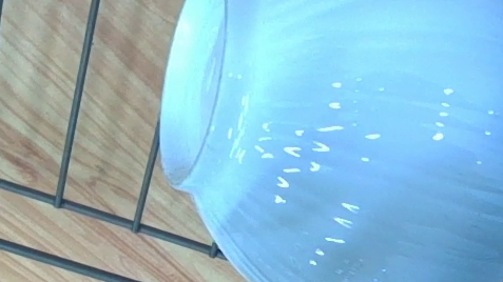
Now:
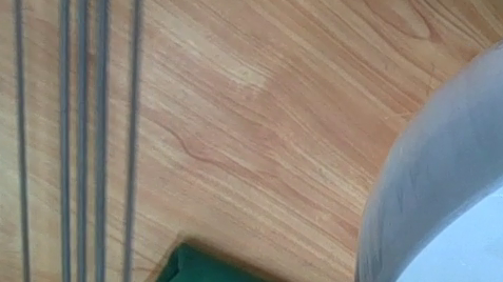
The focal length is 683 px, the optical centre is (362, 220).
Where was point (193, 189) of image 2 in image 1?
out of view
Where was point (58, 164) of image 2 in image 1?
hidden
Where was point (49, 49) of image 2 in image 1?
out of view
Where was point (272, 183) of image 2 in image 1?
out of view
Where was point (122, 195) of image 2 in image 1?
out of view
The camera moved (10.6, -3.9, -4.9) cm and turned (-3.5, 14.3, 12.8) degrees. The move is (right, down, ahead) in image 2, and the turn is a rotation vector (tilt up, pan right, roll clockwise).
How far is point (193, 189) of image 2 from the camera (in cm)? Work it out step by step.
In image 1: out of view, so can't triangulate
Depth by eye ≈ 33.3 cm
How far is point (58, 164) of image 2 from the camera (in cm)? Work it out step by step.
In image 1: hidden, so can't triangulate
Depth by eye ≈ 30.7 cm
